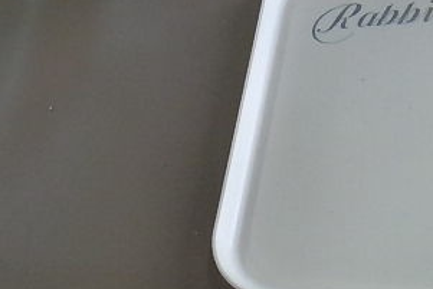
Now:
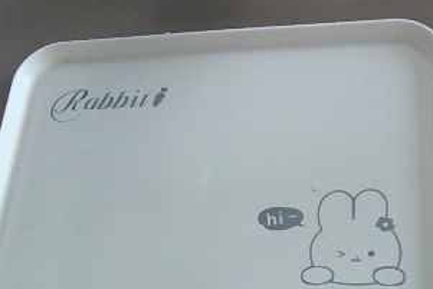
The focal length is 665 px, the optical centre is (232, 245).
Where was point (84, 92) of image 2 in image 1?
[356, 6]
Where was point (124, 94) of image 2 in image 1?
[413, 6]
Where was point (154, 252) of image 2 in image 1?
out of view
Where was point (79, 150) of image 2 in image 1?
[356, 76]
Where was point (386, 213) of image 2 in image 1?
out of view
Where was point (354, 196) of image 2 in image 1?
out of view
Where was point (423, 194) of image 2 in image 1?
out of view
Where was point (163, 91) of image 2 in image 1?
out of view
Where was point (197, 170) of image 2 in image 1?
out of view
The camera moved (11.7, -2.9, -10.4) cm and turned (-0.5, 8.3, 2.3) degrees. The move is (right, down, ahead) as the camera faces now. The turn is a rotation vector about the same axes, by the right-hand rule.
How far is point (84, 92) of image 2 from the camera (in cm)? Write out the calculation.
In image 1: (356, 6)
Lens distortion: small
With the camera's turn undone = (356, 6) rotated by (0.5, -8.3, -2.3) degrees = (249, 0)
Parallax in x = 249 - 84 = 165 px
Pixels from centre = 249 - 232 = 17 px
Depth = (focal length * move right - pixels from centre * move ahead) / parallax = (665 * 11.7 - 17 * (-10.4)) / 165 = (7780.5 - (-176.8)) / 165 = 7957.3 / 165 = 48.2 cm
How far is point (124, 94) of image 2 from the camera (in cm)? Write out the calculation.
In image 1: (413, 6)
Lens distortion: small
With the camera's turn undone = (413, 6) rotated by (0.5, -8.3, -2.3) degrees = (304, 1)
Parallax in x = 304 - 124 = 180 px
Pixels from centre = 304 - 232 = 72 px
Depth = (focal length * move right - pixels from centre * move ahead) / parallax = (665 * 11.7 - 72 * (-10.4)) / 180 = (7780.5 - (-748.8)) / 180 = 8529.3 / 180 = 47.4 cm
